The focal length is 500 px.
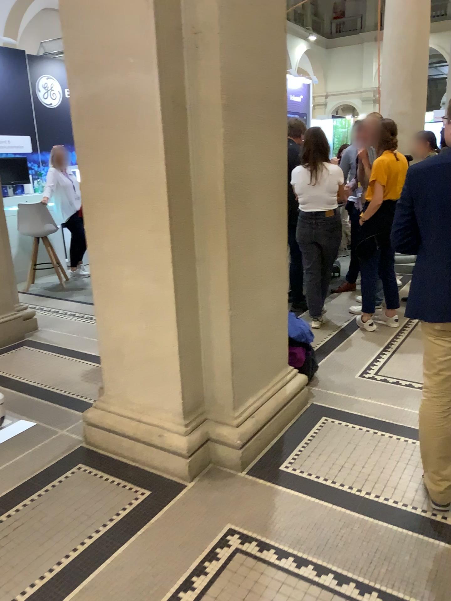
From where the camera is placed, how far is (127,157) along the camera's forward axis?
7.31 ft

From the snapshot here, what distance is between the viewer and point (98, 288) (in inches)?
100.0

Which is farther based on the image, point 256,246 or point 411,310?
point 256,246

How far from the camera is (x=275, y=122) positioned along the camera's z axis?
8.32ft

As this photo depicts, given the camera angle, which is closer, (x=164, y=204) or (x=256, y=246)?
(x=164, y=204)

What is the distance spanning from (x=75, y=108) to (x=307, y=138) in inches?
88.8

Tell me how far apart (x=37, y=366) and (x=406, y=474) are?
2.76m

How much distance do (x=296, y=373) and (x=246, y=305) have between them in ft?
2.67

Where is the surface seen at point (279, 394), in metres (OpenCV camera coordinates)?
(0.30, 0.55, 2.85)

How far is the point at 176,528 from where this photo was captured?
2.09m

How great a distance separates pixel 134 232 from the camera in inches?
91.1

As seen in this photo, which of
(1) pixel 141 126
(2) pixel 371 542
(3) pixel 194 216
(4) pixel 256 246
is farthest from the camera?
(4) pixel 256 246

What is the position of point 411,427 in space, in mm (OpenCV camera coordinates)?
(1026, 715, 2781)

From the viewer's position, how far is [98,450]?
2.66 metres

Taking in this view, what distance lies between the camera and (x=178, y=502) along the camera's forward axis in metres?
2.25

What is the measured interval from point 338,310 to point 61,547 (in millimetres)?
3536

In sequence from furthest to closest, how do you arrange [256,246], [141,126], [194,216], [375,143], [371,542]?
[375,143] > [256,246] > [194,216] > [141,126] > [371,542]

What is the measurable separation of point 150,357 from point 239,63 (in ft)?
4.65

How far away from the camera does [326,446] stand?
2.63 meters

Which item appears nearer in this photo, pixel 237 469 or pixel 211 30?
pixel 211 30

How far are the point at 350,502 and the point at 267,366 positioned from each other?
2.82 feet

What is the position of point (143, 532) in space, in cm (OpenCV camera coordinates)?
(-34, 97, 207)

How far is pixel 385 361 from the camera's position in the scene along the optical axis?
363 cm
